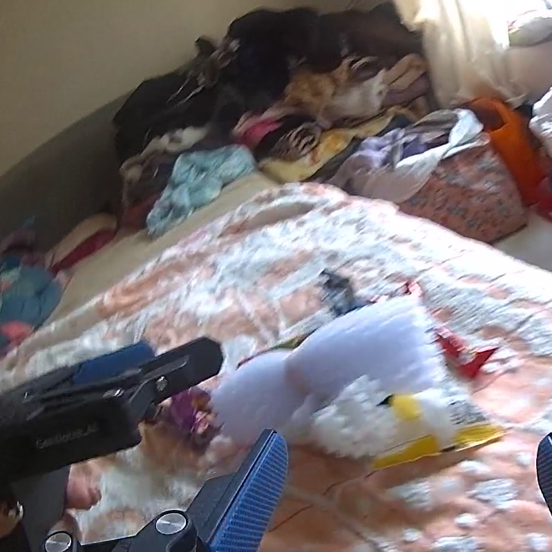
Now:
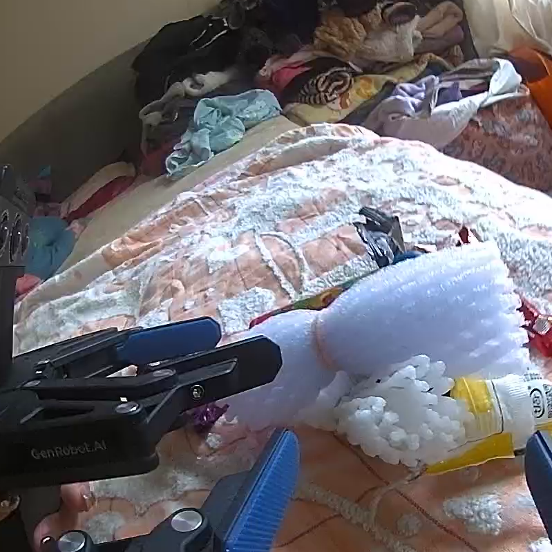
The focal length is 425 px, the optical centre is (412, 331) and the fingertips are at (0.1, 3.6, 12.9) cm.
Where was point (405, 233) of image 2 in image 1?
[360, 288]
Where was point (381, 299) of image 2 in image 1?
[334, 339]
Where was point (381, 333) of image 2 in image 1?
[336, 363]
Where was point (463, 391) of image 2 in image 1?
[396, 403]
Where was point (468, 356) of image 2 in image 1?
[395, 377]
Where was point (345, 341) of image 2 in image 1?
[310, 371]
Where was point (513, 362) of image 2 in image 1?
[428, 380]
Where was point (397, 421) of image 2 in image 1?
[345, 422]
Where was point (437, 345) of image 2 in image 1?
[374, 370]
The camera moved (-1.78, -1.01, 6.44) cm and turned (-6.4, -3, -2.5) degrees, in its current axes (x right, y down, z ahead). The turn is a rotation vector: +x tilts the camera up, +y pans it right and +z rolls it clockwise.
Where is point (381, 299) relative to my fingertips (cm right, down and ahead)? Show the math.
Match in image 1: (334, 339)
Lens distortion: small
Without the rotation = (334, 339) rotated by (6.4, 3, 2.5) degrees = (357, 289)
Disparity in x = 357 − 381 = -24 px
Pixels from centre = 357 − 412 = -55 px
Depth = (focal length × move right − pixels from centre × move ahead) / disparity = (425 × (-1.78) − (-55) × 6.44) / (-24) = (-756.5 − (-354.2)) / (-24) = -402.3 / (-24) = 16.8 cm
Right of the camera = (x − centre x) × depth / focal length = (381 − 412) × 16.8 / 425 = -1.2 cm
Down from the camera = (y − centre y) × depth / focal length = (299 − 331) × 16.8 / 425 = -1.3 cm
Offset = (right, down, depth) − fingertips = (-1.2, -1.3, 16.8) − (0.1, 3.6, 12.9) = (-1.3, -4.9, 3.9) cm
Between the fingers? no
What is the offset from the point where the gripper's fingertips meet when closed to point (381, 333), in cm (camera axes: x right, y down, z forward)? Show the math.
Match in image 1: (336, 363)
Lens distortion: too large to triangulate
Depth by eye ≈ 15.9 cm
Right of the camera = (x − centre x) × depth / focal length = (381 − 412) × 15.9 / 425 = -1.2 cm
Down from the camera = (y − centre y) × depth / focal length = (333 − 331) × 15.9 / 425 = 0.1 cm
Offset = (right, down, depth) − fingertips = (-1.2, 0.1, 15.9) − (0.1, 3.6, 12.9) = (-1.3, -3.5, 3.0) cm
Between the fingers? no
